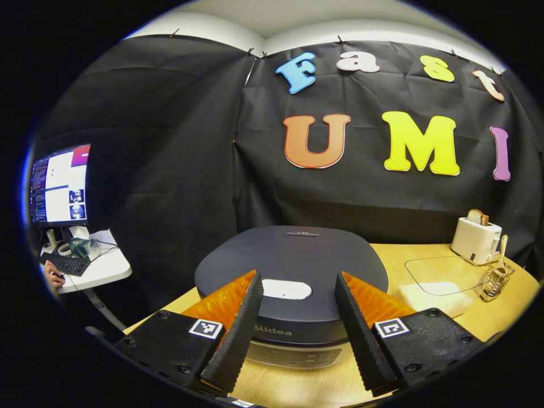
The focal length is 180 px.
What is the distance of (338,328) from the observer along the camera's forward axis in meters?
0.097

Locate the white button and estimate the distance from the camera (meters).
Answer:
(287, 289), 0.135 meters

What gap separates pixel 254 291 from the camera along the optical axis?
0.115 metres

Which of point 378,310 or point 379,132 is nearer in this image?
point 378,310

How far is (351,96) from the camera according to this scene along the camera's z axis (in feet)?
2.059

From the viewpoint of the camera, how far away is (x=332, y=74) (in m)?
0.650

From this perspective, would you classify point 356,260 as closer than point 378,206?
Yes

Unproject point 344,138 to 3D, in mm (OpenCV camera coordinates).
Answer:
(293, -317, 664)

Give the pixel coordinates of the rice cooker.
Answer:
[292,266]

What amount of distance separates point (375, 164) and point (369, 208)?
20.5cm

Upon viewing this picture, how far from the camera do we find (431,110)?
16.48 inches

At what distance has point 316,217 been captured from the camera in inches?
29.35

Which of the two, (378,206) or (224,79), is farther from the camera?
(224,79)

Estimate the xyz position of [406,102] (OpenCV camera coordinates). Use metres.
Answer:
(0.538, -0.505, 0.481)

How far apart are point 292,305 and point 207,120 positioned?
0.943 meters

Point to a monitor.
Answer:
(59,184)

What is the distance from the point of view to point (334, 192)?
68.7cm

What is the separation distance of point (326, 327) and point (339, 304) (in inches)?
0.92

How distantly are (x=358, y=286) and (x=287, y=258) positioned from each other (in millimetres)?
96

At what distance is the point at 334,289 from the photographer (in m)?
0.131
